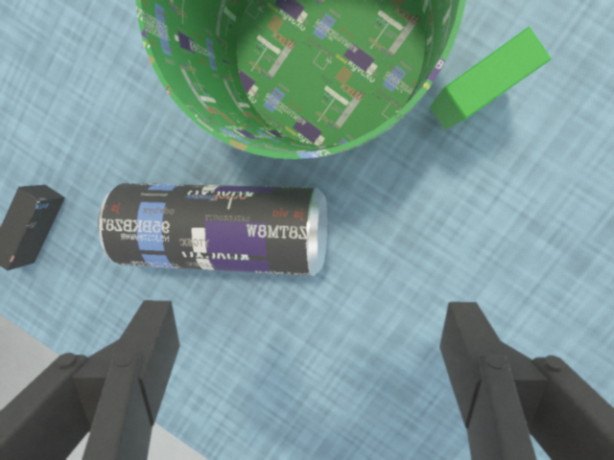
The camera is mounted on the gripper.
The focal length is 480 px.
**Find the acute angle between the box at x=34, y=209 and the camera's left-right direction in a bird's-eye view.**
approx. 59 degrees

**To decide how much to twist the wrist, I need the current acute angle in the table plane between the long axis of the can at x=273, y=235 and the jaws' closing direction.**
approx. 1 degree

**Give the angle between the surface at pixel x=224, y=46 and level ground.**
approx. 86 degrees

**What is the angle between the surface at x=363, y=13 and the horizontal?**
approx. 0 degrees

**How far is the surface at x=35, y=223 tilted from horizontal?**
approx. 90 degrees

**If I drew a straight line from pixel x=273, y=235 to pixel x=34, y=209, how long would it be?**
approx. 7 in

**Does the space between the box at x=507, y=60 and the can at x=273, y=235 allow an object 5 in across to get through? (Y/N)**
N

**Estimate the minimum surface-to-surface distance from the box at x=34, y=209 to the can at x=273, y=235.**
approx. 2 in

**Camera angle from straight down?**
approx. 13 degrees

